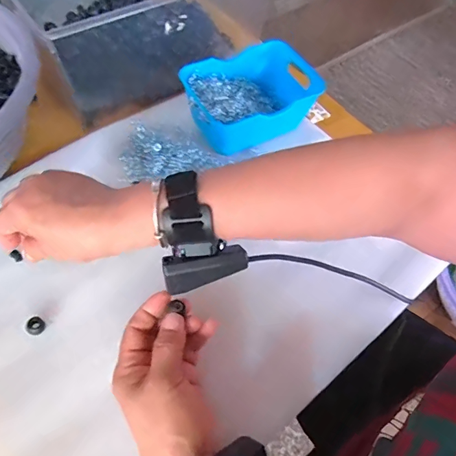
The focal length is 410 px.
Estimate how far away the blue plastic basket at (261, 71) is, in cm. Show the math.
Edge pixels: (192, 118), (319, 75)
Physical span ≈ 16.4 cm
Span in pixels = √((319 − 192)² + (118 − 75)²) = 134 px
Distance from the camera = focal length × physical span ÷ span in pixels = 410 × 16.4 ÷ 134 = 50.2 cm
